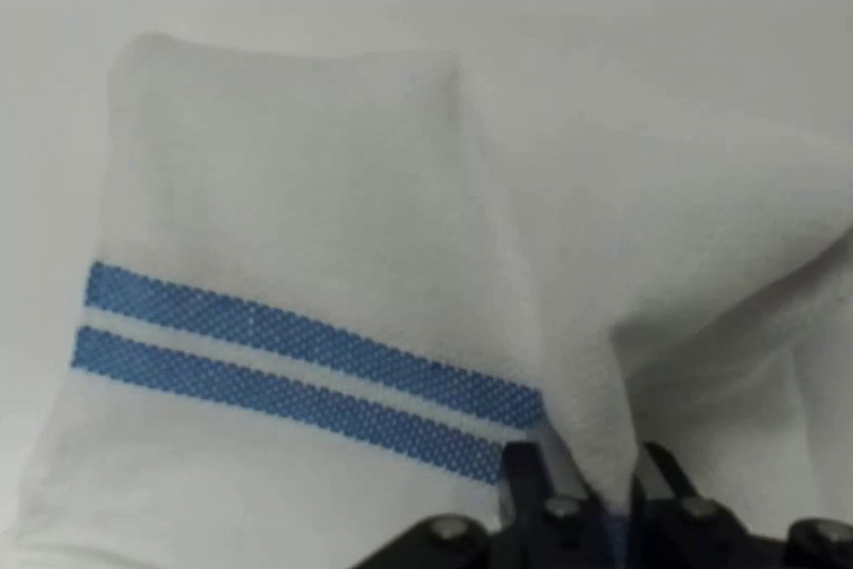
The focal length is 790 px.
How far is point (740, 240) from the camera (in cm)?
14.8
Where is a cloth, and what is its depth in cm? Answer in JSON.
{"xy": [392, 285], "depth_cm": 18.4}
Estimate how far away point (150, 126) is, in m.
0.19
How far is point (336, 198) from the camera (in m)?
0.18
